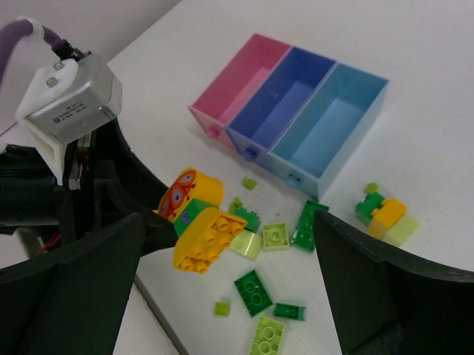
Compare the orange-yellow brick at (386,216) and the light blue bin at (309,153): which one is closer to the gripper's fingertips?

orange-yellow brick

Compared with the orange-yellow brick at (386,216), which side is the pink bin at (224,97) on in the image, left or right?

left

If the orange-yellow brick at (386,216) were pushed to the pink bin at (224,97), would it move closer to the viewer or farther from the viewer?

farther

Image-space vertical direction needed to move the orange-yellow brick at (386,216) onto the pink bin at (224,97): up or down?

up

